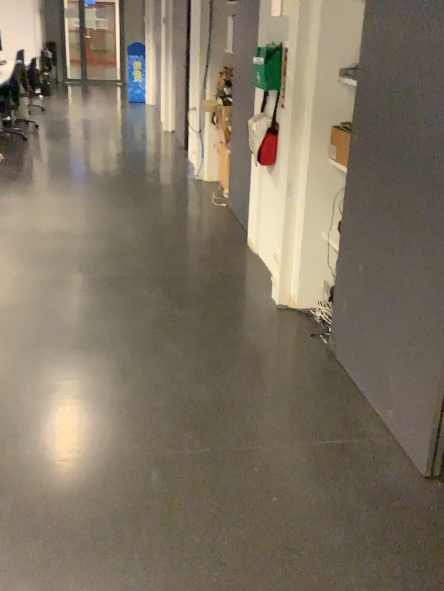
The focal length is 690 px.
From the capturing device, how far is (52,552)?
81.0 inches

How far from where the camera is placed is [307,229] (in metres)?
3.68

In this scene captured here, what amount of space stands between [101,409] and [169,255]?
1.91 metres

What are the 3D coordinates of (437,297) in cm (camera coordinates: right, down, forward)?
(72, 0, 232)

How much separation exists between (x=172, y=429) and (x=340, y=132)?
5.02ft

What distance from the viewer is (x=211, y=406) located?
2.86 meters

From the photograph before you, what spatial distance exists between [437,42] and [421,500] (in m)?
1.52

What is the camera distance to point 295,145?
146 inches

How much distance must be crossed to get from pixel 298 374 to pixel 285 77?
1.71 metres

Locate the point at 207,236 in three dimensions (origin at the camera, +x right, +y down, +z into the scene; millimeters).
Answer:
(-101, -432, 4941)

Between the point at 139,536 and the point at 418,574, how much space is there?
0.83 m

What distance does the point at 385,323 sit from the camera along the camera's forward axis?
272 cm

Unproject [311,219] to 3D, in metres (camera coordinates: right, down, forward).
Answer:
(0.48, -0.40, 3.65)

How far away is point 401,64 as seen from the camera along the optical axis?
8.11 ft

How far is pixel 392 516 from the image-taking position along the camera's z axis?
227cm

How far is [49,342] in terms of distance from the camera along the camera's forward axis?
10.9 ft

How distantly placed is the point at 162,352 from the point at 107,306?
1.97ft

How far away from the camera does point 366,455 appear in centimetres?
258

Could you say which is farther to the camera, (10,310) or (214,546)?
(10,310)
